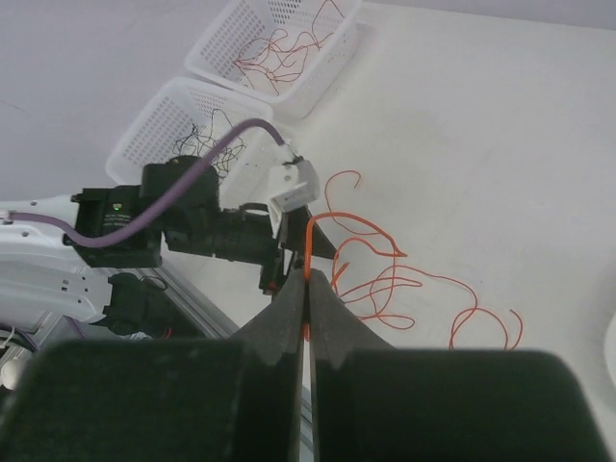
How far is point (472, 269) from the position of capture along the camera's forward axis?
51.7 centimetres

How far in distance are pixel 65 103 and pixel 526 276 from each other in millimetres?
841

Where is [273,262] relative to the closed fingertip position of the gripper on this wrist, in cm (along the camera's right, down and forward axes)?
(-3.6, 1.0, 25.3)

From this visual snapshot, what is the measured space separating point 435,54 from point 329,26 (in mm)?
246

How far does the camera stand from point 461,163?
585 millimetres

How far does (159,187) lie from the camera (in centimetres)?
33.8

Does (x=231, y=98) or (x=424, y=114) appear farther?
(x=231, y=98)

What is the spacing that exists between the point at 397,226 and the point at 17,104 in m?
0.694

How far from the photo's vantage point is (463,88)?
637mm

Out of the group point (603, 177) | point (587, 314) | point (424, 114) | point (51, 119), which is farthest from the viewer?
point (51, 119)

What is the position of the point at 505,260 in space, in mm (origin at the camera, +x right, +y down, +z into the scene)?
(266, 33, 504)

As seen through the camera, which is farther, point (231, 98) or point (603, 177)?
point (231, 98)

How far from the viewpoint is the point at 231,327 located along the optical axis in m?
0.636

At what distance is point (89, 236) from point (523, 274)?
51.1 cm

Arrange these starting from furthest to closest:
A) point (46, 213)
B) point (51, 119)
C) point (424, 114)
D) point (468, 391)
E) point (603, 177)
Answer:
1. point (51, 119)
2. point (424, 114)
3. point (603, 177)
4. point (46, 213)
5. point (468, 391)

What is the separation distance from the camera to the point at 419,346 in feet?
1.658

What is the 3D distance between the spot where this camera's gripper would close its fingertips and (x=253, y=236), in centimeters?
24.8

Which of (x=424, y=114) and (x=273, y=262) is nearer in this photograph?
(x=273, y=262)

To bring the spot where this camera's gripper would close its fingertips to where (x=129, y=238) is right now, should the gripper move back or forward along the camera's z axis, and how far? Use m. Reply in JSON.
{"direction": "forward", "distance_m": 0.211}

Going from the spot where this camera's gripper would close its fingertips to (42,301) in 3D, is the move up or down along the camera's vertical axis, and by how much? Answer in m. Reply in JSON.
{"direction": "down", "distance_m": 0.071}

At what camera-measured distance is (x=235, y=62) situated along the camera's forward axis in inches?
35.30

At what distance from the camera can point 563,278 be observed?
468 mm

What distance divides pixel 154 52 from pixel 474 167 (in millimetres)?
681

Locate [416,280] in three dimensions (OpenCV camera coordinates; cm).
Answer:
(15.5, 6.4, 54.1)

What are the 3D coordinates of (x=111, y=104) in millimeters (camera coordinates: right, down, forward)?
(-410, -272, 770)

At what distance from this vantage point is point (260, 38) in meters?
0.910
